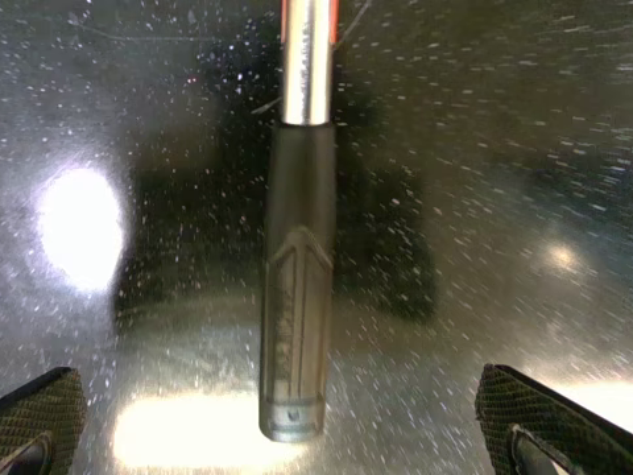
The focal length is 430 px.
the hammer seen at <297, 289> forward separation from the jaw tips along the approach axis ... 1 centimetre
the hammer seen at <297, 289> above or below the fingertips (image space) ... above
